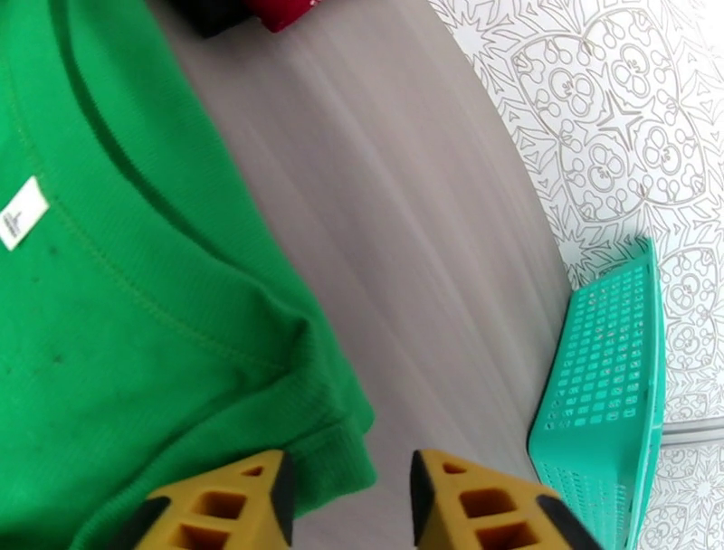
1. Roughly how far is the spot at (452, 485) from the spot at (360, 180) in the actual scene? I need it in cm. A rough figure will do. Digits only.
14
2. What's the depth of the spot at (640, 72) in this frame? I need it in cm. A rough figure will do. Digits only.
21
3. From the camera's point of view, is the spot at (623, 478) more than 7 centimeters away?
Yes.
